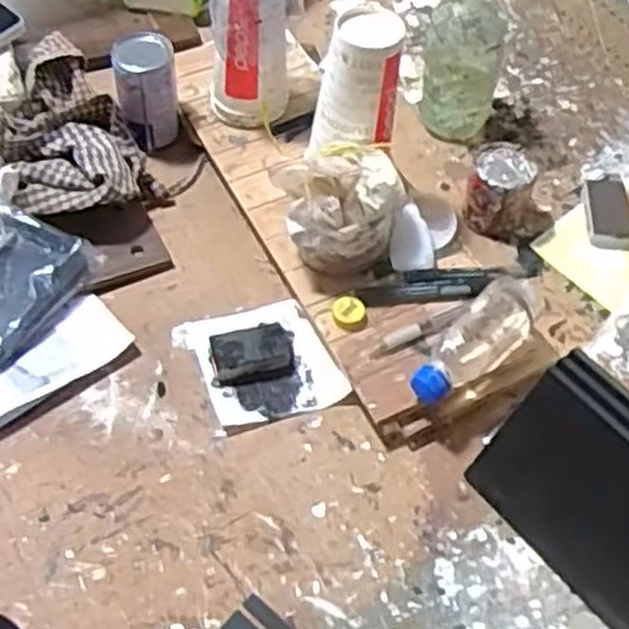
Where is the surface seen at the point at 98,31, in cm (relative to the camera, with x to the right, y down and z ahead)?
(-28.6, -37.6, 106.9)

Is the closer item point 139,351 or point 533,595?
point 533,595

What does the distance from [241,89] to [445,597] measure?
56.9 centimetres

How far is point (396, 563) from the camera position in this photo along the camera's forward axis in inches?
27.43

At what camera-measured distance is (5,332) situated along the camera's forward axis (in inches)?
29.56

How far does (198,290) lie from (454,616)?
1.291ft

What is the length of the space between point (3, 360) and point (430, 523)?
406 mm

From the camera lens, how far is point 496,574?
69.8 cm

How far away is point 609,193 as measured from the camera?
36.38 inches

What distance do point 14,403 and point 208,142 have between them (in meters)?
0.371

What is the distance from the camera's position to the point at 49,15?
3.607 ft

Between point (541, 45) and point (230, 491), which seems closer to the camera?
point (230, 491)

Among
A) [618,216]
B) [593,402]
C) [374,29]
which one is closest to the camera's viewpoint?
[593,402]

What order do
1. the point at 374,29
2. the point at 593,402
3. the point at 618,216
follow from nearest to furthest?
1. the point at 593,402
2. the point at 374,29
3. the point at 618,216

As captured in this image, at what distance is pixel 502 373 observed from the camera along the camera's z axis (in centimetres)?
79.1

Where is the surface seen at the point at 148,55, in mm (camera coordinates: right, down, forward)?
(-181, -282, 882)

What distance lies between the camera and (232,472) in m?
0.730

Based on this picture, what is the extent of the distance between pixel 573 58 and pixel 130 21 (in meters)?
0.596

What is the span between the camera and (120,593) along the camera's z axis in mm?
655

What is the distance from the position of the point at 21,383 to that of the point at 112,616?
229mm

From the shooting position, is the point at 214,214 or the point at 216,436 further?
the point at 214,214

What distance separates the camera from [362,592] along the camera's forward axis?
2.232 feet

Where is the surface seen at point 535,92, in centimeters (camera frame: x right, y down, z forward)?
(27.7, -28.0, 104.4)
